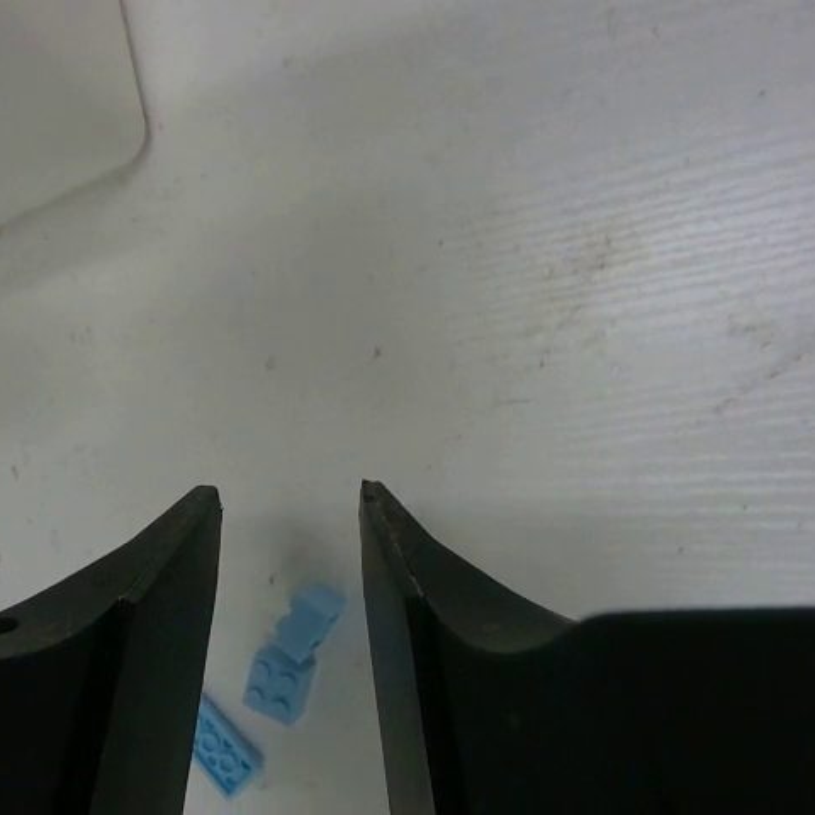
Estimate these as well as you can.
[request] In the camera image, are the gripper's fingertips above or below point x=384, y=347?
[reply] The gripper's fingertips appear below point x=384, y=347 in the camera image.
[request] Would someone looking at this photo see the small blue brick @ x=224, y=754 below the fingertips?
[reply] Yes.
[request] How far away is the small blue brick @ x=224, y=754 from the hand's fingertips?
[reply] Around 9.9 centimeters, I'd say.
